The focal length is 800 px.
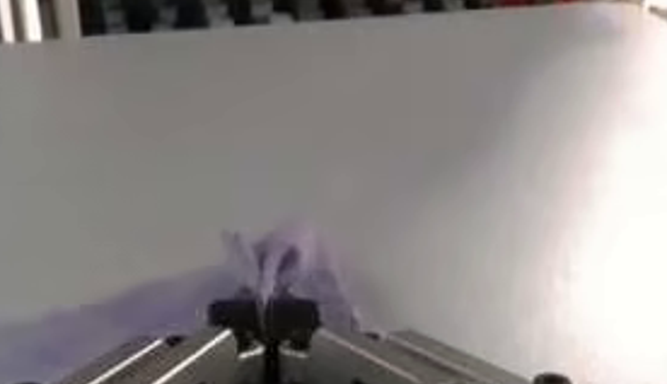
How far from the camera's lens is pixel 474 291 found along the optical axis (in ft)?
1.037

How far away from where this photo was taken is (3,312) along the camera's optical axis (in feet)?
0.947

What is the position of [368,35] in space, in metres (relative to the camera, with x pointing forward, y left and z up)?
(0.526, -0.022, 0.103)

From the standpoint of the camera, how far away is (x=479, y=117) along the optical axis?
436 mm

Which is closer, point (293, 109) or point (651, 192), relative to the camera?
point (651, 192)

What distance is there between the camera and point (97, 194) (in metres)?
0.357

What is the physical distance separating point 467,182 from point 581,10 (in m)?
0.251

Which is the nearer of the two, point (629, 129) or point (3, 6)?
point (629, 129)

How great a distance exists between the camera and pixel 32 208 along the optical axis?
0.346 metres

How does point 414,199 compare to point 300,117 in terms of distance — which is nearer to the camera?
point 414,199

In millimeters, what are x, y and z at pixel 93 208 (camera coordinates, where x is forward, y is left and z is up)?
(348, 107, -8)

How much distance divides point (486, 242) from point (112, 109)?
212 millimetres

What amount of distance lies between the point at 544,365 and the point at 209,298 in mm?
120

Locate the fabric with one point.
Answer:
(281, 269)

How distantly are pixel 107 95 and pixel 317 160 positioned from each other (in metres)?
0.135

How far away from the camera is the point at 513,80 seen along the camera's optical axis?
1.558 feet

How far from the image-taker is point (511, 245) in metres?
0.341

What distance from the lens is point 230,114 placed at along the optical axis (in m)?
0.426
